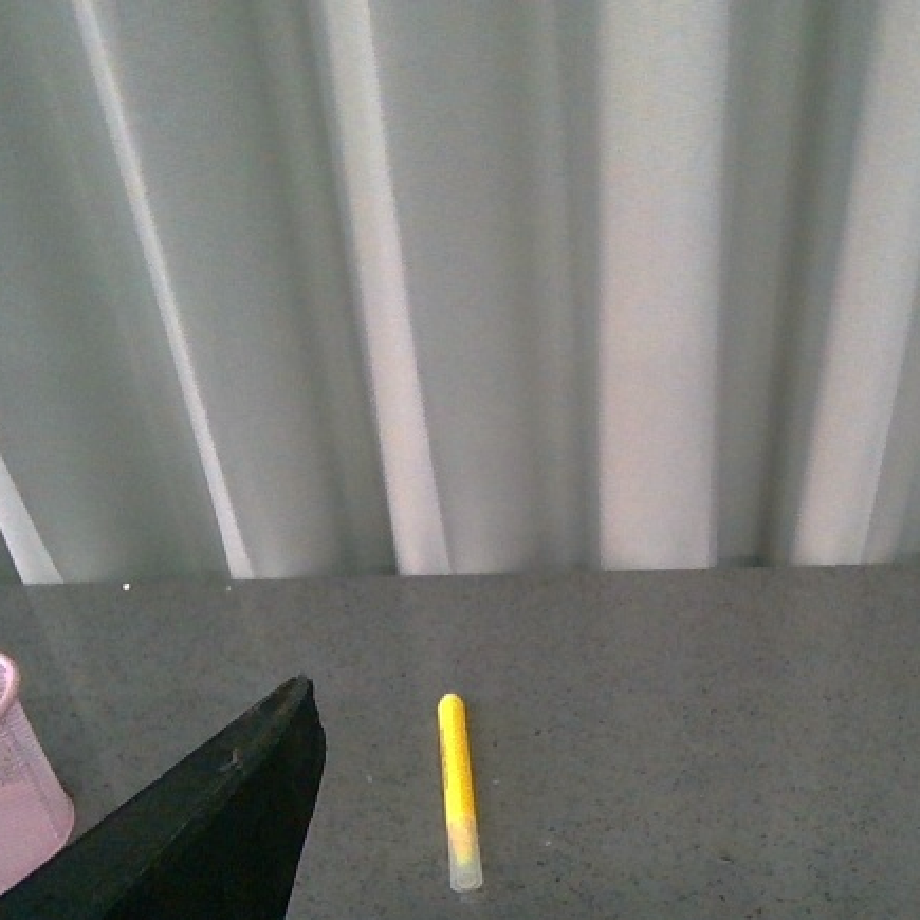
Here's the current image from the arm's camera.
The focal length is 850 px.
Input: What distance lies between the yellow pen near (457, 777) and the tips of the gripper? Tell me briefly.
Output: The straight-line distance between the gripper tips and the yellow pen near (457, 777) is 38.7 cm.
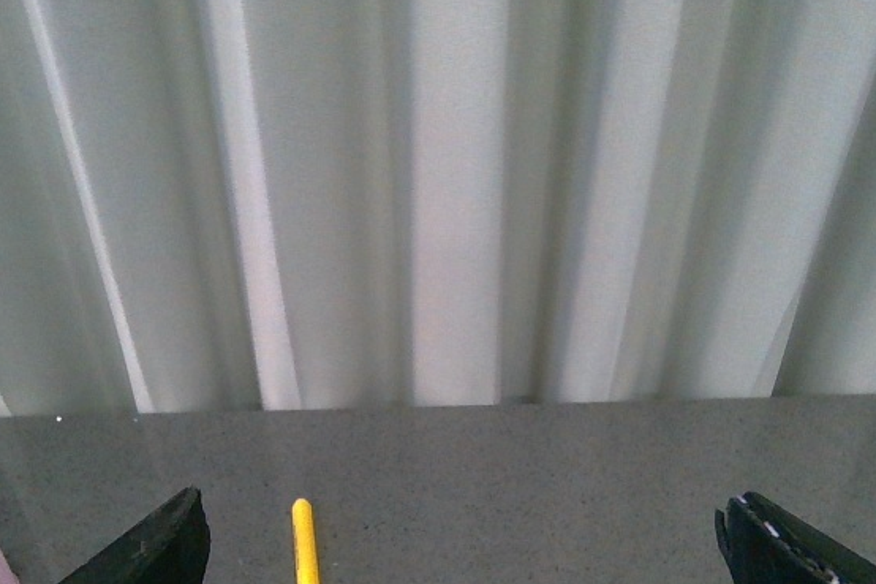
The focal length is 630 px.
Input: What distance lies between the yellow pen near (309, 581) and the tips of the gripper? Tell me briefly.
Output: The straight-line distance between the gripper tips and the yellow pen near (309, 581) is 37.9 cm.
